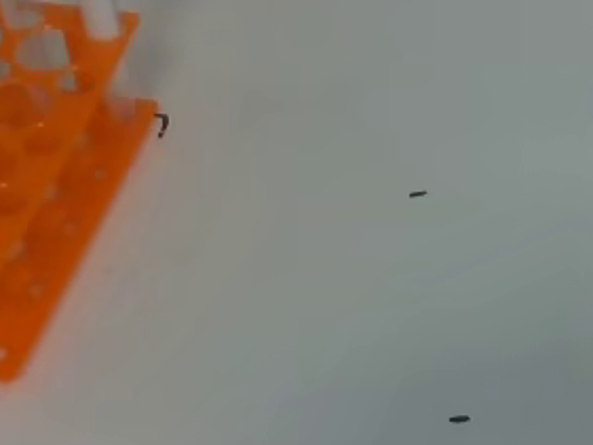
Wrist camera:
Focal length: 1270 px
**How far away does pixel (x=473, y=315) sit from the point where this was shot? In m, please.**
about 0.50 meters

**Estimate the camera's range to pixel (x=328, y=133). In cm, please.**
about 59 centimeters

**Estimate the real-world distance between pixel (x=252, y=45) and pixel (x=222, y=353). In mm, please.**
about 200 millimeters

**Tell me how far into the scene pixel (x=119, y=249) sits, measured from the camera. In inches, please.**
about 21 inches

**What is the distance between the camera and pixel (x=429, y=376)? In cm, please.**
about 48 centimeters

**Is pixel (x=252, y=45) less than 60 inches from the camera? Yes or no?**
yes

